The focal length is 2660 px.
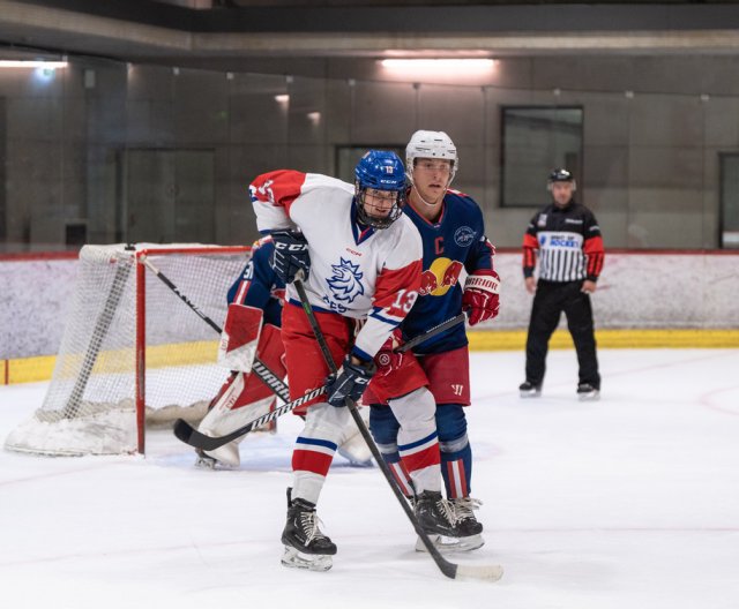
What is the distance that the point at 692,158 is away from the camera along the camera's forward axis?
19.2 m

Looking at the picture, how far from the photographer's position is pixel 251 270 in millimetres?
9195

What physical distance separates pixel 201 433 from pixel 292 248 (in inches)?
112

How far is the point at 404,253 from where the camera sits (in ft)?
20.3

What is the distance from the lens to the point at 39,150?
15.3 metres

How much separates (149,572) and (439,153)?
1279 millimetres

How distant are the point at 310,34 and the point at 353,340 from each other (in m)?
14.7

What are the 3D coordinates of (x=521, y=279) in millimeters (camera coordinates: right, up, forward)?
(1000, 164, 17547)

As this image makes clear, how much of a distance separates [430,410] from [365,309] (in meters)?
0.30

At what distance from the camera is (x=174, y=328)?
1106cm

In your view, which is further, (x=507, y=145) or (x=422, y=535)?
(x=507, y=145)

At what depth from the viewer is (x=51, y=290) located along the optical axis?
1380 cm

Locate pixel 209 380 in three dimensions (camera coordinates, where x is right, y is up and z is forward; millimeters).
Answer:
(-635, -300, 10570)

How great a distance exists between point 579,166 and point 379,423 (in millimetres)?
12329

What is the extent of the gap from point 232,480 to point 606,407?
4013mm

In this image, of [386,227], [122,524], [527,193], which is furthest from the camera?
[527,193]

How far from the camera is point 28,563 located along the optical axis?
6.33 metres

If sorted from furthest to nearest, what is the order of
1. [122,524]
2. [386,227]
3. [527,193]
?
[527,193], [122,524], [386,227]

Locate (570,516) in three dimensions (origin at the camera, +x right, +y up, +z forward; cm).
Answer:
(57, -60, 759)

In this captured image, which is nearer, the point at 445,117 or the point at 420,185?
the point at 420,185

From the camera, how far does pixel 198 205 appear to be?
1673 centimetres

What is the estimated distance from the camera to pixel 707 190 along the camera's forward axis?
62.5ft

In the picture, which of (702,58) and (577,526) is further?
(702,58)
